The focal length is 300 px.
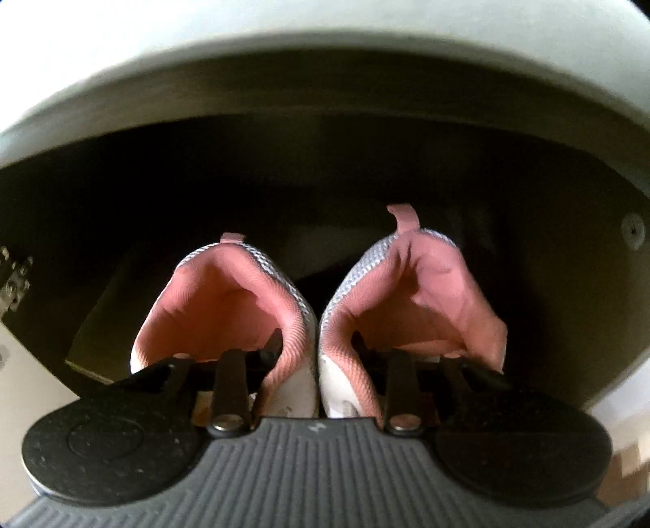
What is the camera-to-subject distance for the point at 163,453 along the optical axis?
0.147 feet

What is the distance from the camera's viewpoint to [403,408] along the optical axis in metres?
0.064

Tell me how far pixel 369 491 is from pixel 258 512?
19 millimetres

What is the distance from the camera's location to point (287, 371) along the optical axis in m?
0.091

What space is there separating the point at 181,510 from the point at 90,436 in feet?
0.097

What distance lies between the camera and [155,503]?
3.2 centimetres

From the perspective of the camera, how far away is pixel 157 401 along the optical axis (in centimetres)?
6.1

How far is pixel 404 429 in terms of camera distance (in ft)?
0.181

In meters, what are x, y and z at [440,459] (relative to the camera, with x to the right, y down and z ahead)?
(0.023, 0.036, 0.045)

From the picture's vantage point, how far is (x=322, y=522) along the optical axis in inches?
1.33

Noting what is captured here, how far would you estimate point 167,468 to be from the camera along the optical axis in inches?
1.63

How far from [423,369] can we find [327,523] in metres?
0.062

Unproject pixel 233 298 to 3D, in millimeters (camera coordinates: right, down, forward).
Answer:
(-39, 15, 135)

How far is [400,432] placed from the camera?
5.5 cm

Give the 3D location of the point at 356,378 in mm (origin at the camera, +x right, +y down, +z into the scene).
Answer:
(12, 35, 88)

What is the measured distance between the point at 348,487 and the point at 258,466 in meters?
0.017

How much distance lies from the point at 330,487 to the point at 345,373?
0.049 m
